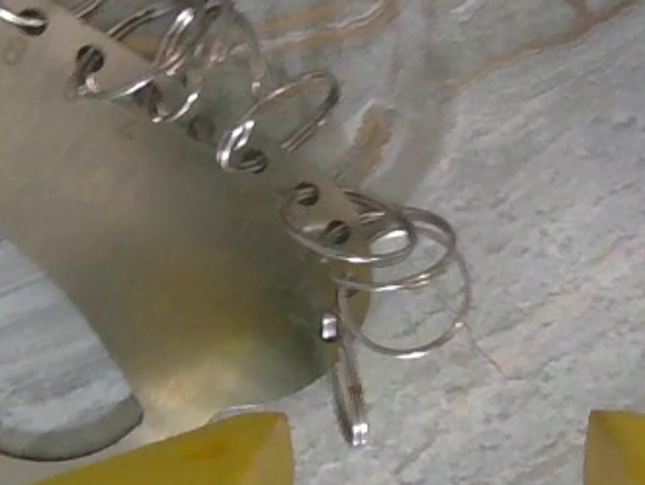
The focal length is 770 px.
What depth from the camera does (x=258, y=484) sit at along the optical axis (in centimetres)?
8.3

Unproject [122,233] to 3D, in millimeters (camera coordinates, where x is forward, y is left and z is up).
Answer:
(131, 32, 2)

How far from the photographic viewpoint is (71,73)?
127 millimetres

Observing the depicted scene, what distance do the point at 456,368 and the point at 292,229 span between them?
40mm

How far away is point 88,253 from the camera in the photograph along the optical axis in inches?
5.13

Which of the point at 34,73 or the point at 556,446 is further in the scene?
the point at 556,446

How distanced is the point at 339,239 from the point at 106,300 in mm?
39

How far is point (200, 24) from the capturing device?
0.422 ft

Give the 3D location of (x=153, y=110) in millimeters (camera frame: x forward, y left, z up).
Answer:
(129, 27, 22)

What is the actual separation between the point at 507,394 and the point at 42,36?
102 mm

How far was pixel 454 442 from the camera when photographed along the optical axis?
0.472 ft

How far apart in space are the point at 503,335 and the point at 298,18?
0.225 feet

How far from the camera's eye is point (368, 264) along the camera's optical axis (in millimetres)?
137

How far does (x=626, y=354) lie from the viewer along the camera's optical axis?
146mm

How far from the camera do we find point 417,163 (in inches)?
5.37
